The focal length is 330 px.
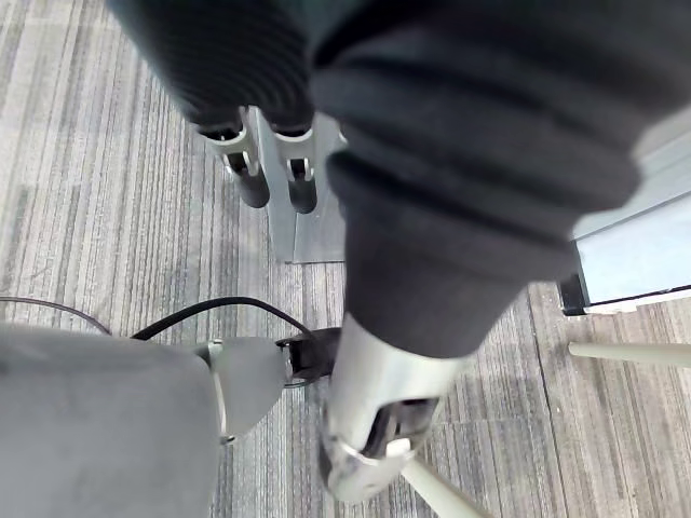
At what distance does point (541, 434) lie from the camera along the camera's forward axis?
0.513 metres

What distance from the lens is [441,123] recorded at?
0.047m

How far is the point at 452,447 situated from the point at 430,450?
0.035 meters

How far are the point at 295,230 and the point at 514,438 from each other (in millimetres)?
459

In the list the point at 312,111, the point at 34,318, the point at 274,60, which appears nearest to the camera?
the point at 274,60

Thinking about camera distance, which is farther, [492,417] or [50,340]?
[492,417]

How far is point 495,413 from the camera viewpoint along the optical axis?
507mm

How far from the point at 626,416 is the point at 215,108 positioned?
0.746m

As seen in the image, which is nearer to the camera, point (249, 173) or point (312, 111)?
point (312, 111)

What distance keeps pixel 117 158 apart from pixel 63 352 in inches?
21.78

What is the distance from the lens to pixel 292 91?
78mm

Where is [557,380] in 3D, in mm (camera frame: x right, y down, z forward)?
(345, 185, 546)

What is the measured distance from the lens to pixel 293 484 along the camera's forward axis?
465mm

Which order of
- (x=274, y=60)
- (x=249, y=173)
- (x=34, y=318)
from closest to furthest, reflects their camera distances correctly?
(x=274, y=60)
(x=249, y=173)
(x=34, y=318)

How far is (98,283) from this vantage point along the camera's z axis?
0.472 meters

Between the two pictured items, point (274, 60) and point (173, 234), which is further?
point (173, 234)

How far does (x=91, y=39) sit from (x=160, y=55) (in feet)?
2.426

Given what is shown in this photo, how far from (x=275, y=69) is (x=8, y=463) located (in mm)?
105

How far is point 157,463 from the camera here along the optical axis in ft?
0.347

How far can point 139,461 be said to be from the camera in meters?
0.100

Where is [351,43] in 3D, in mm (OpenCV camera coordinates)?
(0, -35, 50)

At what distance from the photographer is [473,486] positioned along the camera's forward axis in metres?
0.477

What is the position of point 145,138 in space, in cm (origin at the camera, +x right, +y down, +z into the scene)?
(-33.7, -21.4, 53.0)
